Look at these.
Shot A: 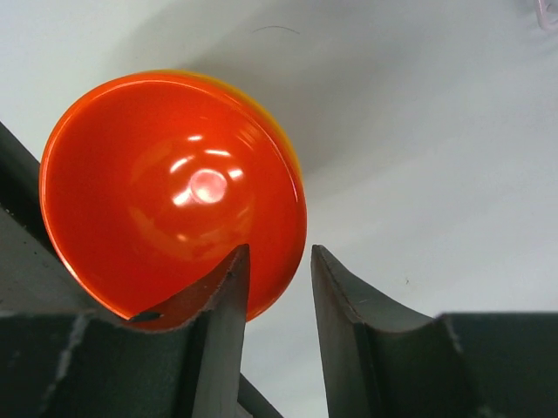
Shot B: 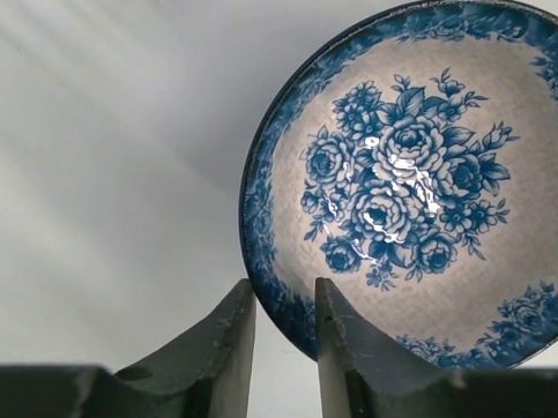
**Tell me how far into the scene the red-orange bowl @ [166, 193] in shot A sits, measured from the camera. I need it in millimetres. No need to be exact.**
approx. 186 millimetres

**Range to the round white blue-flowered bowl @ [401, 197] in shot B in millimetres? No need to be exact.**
approx. 154 millimetres

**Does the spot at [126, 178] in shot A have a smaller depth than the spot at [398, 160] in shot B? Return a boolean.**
false

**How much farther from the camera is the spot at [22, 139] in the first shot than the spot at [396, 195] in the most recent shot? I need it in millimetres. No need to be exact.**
44 millimetres

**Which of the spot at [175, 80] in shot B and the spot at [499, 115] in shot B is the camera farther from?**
the spot at [175, 80] in shot B

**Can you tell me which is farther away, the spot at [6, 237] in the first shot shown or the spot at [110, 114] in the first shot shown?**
the spot at [6, 237] in the first shot shown

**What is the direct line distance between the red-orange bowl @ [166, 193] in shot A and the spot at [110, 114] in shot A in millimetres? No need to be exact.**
approx. 54 millimetres

